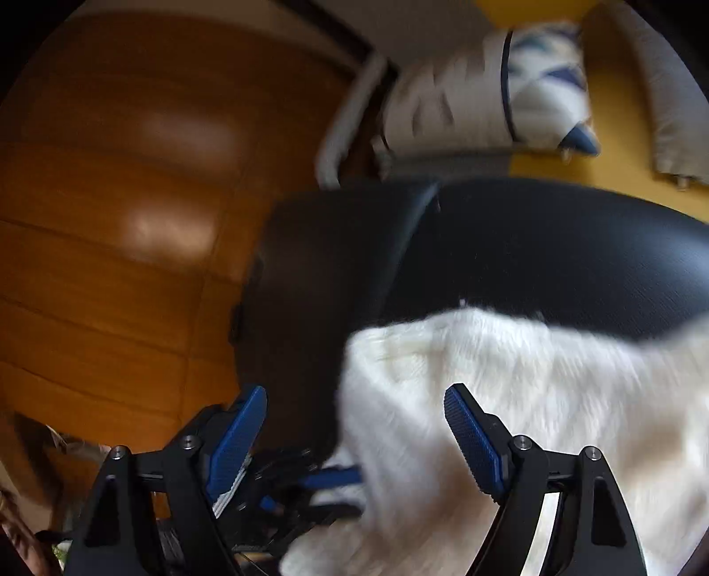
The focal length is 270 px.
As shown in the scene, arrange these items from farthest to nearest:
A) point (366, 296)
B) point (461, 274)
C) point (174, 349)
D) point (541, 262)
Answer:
point (174, 349), point (366, 296), point (461, 274), point (541, 262)

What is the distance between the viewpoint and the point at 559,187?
0.368 ft

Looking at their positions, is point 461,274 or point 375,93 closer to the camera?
point 461,274

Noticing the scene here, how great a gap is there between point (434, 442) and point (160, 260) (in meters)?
1.157

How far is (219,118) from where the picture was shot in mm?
823

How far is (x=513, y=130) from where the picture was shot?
27.0 centimetres

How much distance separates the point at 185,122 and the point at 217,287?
743mm

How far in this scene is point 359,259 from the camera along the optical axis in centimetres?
27.9

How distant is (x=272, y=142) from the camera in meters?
0.971

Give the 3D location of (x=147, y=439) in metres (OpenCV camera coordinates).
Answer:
(-1.103, 0.696, 1.039)

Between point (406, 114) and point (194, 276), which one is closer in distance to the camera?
point (406, 114)

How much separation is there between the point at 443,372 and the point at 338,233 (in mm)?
240

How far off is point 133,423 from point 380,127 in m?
1.632

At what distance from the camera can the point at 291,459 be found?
0.219m

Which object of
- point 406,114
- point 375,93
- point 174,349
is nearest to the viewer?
point 406,114

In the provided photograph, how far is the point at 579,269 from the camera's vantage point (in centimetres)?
10.0

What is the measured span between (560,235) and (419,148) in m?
0.426

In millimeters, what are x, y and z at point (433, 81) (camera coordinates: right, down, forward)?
(155, -441, 372)

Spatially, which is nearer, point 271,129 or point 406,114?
point 406,114

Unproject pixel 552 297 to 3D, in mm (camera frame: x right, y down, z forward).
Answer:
(101, -7, 112)

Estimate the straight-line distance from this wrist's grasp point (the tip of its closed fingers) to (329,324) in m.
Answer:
0.177

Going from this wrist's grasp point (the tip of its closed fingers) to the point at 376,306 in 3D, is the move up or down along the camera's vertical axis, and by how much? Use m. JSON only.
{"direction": "up", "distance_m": 0.040}

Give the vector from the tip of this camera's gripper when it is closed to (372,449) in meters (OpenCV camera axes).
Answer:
(0.013, 0.061, 0.044)

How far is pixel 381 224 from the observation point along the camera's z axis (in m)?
0.260

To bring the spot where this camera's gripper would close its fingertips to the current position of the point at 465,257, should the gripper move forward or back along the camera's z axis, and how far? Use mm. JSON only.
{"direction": "forward", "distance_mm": 37}

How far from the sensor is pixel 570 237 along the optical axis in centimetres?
10.6

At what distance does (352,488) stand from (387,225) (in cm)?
23.0
